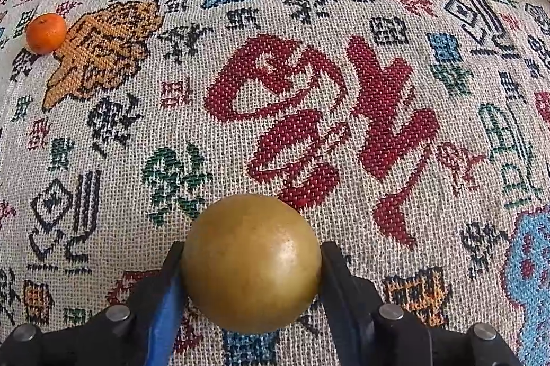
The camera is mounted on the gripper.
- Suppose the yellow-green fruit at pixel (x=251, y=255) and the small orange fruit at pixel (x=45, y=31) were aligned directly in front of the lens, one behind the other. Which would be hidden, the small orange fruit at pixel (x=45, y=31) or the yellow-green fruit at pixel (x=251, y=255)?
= the small orange fruit
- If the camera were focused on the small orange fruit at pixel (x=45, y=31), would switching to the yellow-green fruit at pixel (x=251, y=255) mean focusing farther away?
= no
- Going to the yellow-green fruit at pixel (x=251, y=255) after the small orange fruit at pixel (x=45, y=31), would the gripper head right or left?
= right
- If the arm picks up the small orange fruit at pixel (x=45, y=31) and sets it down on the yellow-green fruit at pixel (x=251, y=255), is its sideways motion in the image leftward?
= no
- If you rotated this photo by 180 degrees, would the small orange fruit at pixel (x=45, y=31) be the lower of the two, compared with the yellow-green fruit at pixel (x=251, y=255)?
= yes
